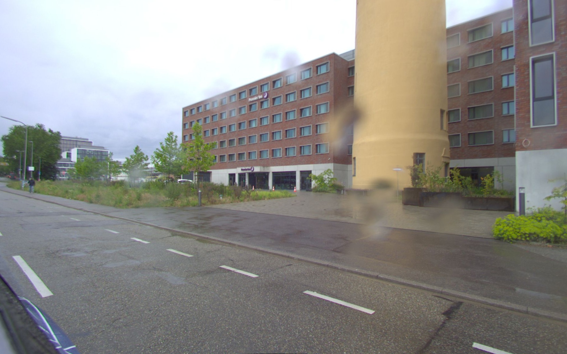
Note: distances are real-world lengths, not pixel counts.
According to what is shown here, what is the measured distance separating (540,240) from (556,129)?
23.5ft

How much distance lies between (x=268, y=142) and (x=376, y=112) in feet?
92.2

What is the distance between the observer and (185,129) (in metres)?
74.6

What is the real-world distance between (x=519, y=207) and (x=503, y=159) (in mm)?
24678

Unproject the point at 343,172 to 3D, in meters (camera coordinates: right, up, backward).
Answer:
(9.95, 0.52, -45.23)

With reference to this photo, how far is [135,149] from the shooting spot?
3640cm

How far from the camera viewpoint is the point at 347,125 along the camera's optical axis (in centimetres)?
4605

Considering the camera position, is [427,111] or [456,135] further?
[456,135]

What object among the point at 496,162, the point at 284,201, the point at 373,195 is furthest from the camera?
the point at 496,162

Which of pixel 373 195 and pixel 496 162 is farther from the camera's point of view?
pixel 496 162

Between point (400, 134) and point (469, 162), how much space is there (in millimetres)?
14932

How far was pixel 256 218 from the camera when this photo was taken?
11.6m

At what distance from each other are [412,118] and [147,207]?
2201cm

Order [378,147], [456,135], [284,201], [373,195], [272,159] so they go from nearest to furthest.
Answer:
[284,201] → [373,195] → [378,147] → [456,135] → [272,159]

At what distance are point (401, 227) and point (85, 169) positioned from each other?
5507cm

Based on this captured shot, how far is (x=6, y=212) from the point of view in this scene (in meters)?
11.8

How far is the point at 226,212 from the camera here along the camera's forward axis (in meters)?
13.4

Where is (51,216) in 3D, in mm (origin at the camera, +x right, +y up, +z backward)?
(-8526, -1474, -11026)

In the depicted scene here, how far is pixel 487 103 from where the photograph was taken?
1323 inches

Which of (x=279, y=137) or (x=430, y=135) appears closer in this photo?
(x=430, y=135)

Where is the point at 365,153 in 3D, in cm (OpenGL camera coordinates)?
(814, 208, -2771)

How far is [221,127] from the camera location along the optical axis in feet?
211

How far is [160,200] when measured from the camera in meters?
17.8
